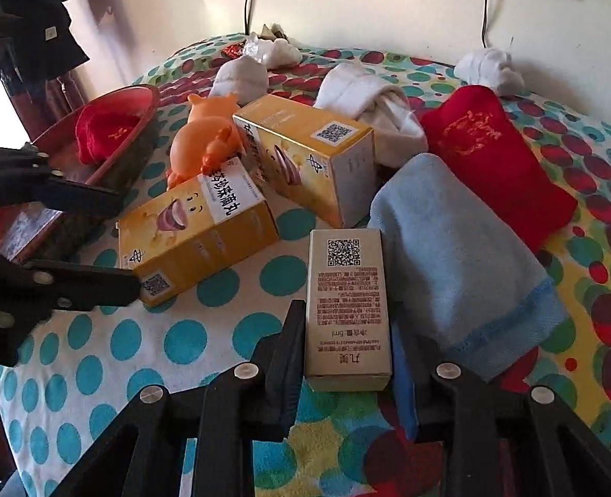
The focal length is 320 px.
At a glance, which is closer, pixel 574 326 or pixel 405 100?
pixel 574 326

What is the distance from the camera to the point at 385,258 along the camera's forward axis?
12.4 cm

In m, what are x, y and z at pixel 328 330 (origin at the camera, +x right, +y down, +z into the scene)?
(0.007, 0.027, 0.104)

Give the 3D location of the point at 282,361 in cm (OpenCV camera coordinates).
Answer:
(-0.7, 3.2, 8.6)

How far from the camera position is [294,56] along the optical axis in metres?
0.332

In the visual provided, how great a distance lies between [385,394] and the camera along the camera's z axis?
4.52 inches

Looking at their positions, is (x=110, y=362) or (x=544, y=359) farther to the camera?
(x=110, y=362)

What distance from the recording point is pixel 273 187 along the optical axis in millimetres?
202

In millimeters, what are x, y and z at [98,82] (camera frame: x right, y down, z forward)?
(-1148, -848, 1276)

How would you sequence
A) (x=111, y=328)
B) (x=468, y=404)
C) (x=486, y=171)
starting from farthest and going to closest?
(x=111, y=328) > (x=486, y=171) > (x=468, y=404)

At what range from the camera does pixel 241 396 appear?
0.074m

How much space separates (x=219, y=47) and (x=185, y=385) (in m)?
0.471

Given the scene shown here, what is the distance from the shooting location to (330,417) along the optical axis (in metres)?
0.114

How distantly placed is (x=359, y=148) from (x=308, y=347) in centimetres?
9.0

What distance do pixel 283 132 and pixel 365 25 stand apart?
27.8 centimetres

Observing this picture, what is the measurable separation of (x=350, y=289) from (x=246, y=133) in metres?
0.118

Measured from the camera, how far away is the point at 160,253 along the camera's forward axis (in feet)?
0.475

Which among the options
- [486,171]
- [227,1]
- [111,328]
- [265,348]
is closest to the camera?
[265,348]

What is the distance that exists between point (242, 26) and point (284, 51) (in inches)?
8.12

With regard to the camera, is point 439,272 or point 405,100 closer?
point 439,272

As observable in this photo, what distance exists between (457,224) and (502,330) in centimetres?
4.4

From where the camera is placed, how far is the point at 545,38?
0.186 m

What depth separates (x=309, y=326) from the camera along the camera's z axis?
107mm
